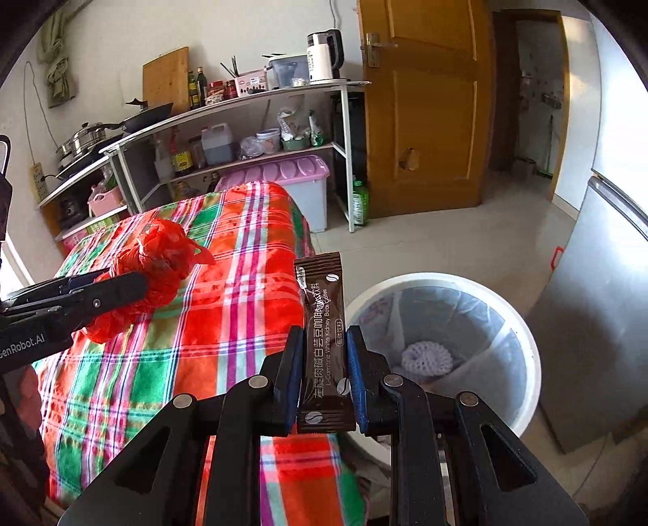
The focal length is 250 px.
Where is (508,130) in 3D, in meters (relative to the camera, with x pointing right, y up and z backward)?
(1.911, 1.453, -1.705)

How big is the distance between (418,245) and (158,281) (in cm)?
112.8

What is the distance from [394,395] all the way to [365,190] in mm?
1178

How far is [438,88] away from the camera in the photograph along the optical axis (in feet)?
2.816

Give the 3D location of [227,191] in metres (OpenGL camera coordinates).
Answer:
(-0.181, 0.154, -0.436)

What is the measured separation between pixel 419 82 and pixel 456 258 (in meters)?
0.851

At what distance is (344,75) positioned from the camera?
0.733 meters

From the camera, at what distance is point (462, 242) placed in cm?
110.0

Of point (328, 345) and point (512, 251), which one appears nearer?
point (328, 345)

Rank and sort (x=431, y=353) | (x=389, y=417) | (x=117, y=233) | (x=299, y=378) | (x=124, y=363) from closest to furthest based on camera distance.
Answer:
1. (x=389, y=417)
2. (x=299, y=378)
3. (x=124, y=363)
4. (x=431, y=353)
5. (x=117, y=233)

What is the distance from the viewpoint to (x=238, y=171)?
116.8cm

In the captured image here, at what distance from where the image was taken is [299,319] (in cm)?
22.2

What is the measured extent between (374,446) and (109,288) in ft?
0.699

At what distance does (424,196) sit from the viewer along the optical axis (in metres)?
1.247

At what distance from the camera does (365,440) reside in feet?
0.542

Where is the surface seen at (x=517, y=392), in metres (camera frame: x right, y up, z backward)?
(0.212, -0.130, -0.184)

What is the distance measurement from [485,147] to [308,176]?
1.055m

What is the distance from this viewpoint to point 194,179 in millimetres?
1181

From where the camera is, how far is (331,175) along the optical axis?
1.374 metres

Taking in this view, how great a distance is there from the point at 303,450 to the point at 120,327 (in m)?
0.145

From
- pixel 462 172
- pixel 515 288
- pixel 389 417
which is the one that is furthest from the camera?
pixel 462 172

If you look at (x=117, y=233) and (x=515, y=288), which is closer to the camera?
(x=117, y=233)

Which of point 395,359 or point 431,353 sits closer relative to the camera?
point 431,353
